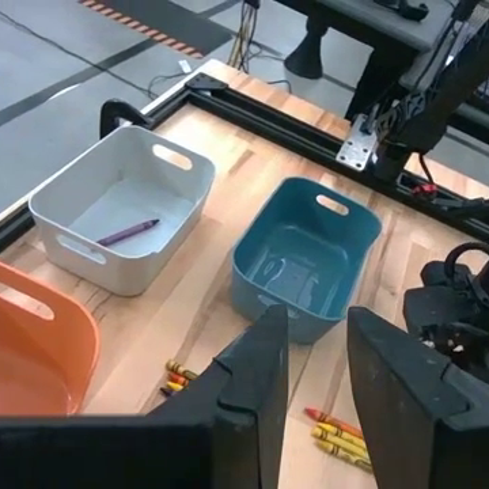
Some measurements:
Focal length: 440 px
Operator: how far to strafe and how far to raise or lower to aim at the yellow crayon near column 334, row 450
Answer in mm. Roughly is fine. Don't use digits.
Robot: forty-four millimetres right, then two hundred eighty-four millimetres down
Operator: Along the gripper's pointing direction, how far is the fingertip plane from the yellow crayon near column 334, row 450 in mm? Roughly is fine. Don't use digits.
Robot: two hundred forty-seven millimetres
